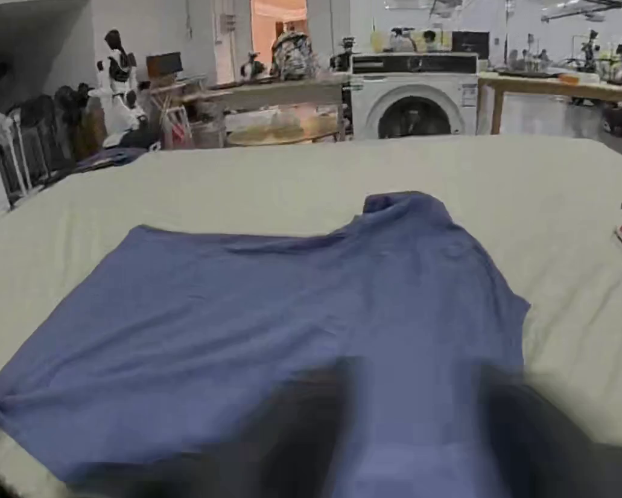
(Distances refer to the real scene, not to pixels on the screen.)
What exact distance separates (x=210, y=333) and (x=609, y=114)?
4.573 meters

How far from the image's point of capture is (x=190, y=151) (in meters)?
1.234

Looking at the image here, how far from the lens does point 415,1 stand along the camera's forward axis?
6.286 meters

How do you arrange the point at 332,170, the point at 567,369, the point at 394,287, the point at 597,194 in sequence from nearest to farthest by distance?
the point at 567,369
the point at 394,287
the point at 597,194
the point at 332,170

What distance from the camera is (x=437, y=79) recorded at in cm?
130.7

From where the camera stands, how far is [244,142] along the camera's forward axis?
1.871 meters

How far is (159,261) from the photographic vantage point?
0.563 m

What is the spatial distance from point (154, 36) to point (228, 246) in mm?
6144

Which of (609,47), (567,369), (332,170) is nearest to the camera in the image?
(567,369)

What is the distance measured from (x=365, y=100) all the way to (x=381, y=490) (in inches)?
59.74

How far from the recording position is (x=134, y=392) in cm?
34.5

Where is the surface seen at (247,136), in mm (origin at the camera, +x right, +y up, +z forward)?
(-399, 645, 1973)

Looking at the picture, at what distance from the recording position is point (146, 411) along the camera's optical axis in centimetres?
32.3

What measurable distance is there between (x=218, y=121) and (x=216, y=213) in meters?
1.501

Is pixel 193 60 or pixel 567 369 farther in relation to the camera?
pixel 193 60

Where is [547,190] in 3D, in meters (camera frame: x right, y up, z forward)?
(0.480, 0.115, 0.578)

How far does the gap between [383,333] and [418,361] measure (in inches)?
2.16

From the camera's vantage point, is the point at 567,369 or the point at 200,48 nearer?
the point at 567,369

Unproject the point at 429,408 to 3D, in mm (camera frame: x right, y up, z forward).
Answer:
(97, -146, 274)

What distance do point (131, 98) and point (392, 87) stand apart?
3.454 m

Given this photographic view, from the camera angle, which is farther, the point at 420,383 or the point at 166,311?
the point at 166,311

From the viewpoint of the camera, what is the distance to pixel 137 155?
4.071 ft

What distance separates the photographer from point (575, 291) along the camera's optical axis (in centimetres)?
33.6
